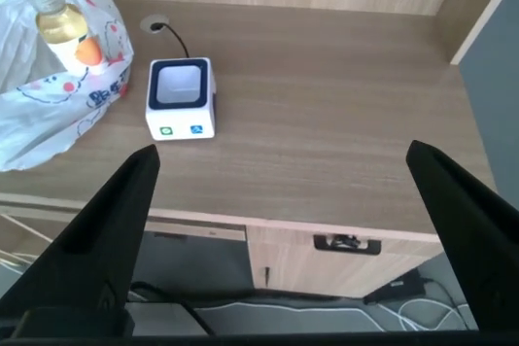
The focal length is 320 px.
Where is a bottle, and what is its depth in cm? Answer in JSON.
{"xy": [70, 40], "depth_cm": 43.8}
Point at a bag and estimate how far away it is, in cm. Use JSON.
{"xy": [25, 107], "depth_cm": 45.8}
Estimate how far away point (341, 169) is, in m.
0.469
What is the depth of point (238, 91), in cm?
54.1
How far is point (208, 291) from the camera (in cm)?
105.5
